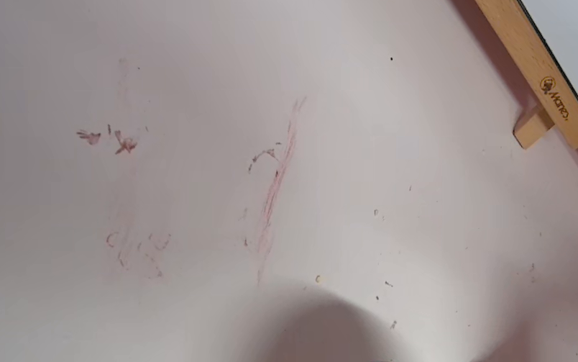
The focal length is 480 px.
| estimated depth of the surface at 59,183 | 23.2 centimeters |
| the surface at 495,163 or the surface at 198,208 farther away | the surface at 495,163 |
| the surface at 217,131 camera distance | 27.5 centimeters |
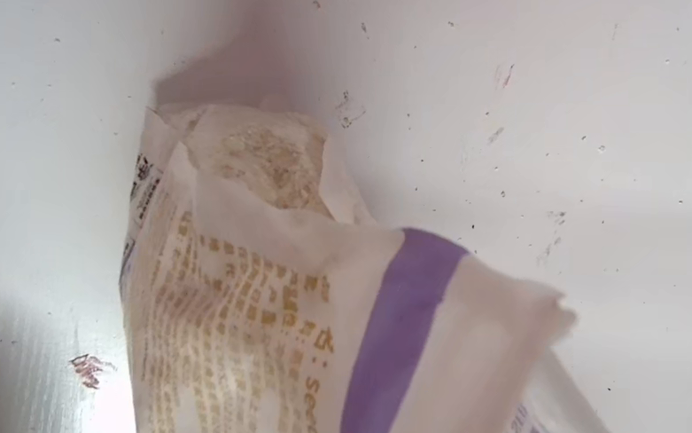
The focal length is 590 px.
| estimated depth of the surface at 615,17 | 30.4 centimeters |
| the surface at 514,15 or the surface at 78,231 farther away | the surface at 514,15 |
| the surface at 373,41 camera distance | 26.9 centimeters |
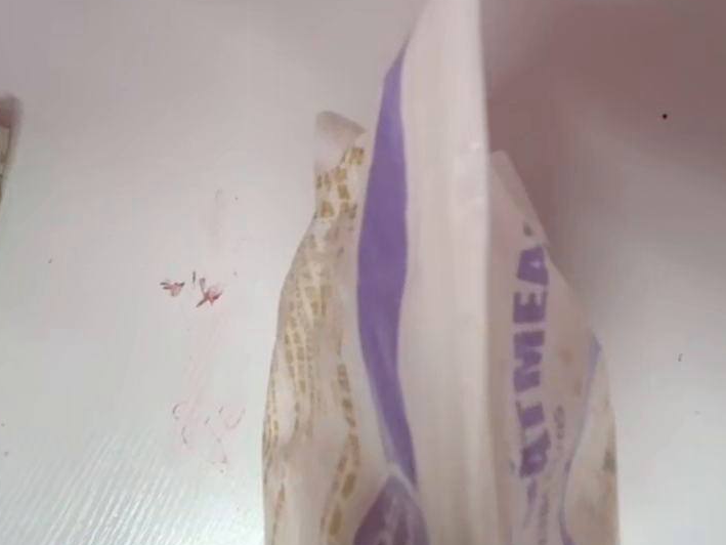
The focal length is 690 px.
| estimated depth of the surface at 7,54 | 30.3 centimeters |
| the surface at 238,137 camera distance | 28.4 centimeters |
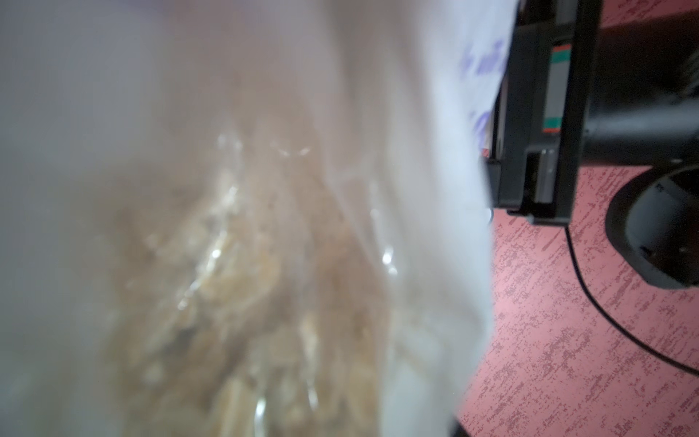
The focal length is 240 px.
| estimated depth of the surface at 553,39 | 9.1 centimeters |
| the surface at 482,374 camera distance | 54.4 centimeters |
